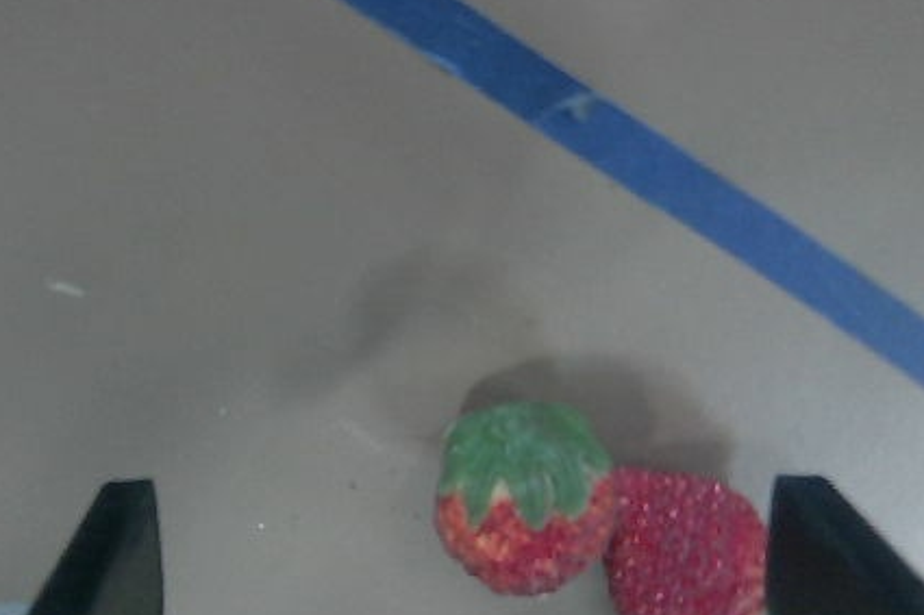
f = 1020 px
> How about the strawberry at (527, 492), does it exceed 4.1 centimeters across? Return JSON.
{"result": false}
